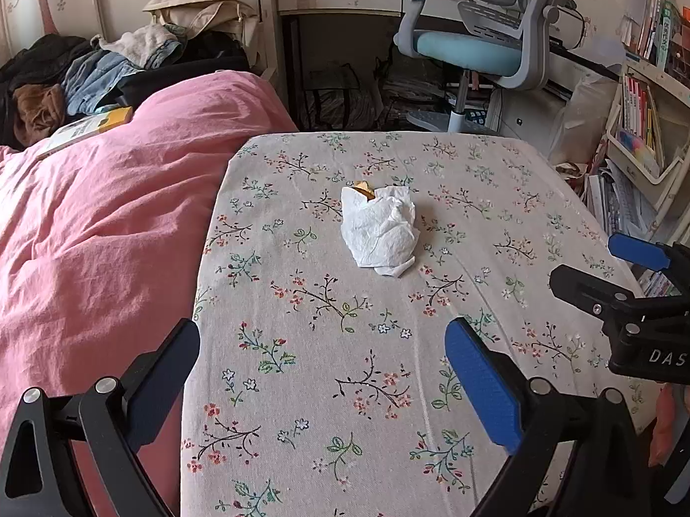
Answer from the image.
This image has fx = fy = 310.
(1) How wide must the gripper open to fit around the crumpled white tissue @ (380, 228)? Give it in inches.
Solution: 2.9in
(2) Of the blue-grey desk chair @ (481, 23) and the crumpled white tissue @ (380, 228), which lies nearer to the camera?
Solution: the crumpled white tissue
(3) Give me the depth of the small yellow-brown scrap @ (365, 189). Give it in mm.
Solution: 333mm
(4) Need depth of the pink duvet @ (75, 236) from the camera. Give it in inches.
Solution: 10.0in
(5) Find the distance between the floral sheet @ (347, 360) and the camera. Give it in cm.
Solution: 21.0cm
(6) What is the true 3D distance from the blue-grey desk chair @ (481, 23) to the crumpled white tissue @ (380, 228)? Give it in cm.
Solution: 67.4cm
